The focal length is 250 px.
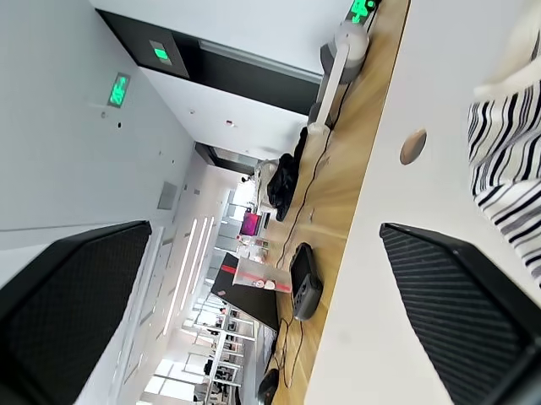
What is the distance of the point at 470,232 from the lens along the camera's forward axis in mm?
222

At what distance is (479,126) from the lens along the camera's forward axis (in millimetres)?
229

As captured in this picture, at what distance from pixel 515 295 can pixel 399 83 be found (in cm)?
46.5

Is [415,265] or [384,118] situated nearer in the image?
[415,265]

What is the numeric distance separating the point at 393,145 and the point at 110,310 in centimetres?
41.3

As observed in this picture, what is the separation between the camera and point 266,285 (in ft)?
2.426

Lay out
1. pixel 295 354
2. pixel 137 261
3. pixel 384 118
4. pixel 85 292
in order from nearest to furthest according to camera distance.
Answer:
pixel 85 292 < pixel 137 261 < pixel 384 118 < pixel 295 354

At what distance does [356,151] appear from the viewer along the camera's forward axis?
55.5 centimetres

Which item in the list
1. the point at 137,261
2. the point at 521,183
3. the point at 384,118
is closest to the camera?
the point at 137,261

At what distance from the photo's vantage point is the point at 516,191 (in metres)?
0.184

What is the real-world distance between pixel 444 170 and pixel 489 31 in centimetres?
14.2

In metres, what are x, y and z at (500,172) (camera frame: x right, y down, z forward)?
(0.178, -0.034, 0.199)

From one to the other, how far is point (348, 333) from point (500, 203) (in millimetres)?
276

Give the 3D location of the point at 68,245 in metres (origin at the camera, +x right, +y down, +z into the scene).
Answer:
(-0.048, 0.007, 0.061)

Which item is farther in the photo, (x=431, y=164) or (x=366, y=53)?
(x=366, y=53)

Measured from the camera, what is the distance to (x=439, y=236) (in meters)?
0.068

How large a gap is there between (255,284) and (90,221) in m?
2.635

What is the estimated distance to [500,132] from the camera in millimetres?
209

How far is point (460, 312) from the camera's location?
5.6cm

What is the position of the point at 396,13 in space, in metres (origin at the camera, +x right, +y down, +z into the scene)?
(0.256, -0.411, 0.517)

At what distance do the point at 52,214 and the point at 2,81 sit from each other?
105.9 cm

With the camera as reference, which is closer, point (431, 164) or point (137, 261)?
point (137, 261)

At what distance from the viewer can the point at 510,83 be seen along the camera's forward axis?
0.662 ft
